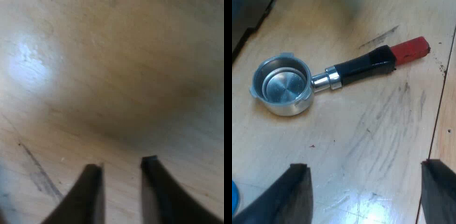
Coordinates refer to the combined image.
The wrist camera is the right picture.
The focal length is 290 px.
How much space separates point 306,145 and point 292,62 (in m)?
0.089

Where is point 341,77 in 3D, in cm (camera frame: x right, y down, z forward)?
(-0.3, -3.9, 33.0)

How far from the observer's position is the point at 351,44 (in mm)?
379

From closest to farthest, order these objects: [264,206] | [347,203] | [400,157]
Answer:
1. [264,206]
2. [347,203]
3. [400,157]

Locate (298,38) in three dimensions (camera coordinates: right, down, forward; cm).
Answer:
(-5.7, -9.4, 38.2)

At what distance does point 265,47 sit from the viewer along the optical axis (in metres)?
0.373

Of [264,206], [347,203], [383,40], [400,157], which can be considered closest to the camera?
[264,206]

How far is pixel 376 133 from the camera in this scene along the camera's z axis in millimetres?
323

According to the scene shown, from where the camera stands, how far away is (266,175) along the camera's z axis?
0.980 feet

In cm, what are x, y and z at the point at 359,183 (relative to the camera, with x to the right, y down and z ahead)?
(1.5, 7.3, 29.6)

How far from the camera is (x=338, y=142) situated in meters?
0.317

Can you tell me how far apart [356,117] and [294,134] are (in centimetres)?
7.0

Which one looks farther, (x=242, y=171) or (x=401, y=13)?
(x=401, y=13)

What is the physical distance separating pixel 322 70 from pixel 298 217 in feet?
0.898

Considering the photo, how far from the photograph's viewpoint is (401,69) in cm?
36.3

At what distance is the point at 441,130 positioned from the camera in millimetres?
325

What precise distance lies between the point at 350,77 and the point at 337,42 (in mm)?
69

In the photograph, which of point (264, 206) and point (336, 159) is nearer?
point (264, 206)

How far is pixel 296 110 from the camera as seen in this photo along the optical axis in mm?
309

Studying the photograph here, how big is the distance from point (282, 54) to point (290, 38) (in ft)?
0.085

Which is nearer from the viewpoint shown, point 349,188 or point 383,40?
point 349,188

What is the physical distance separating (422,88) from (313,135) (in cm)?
14.3

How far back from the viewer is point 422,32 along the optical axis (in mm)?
392
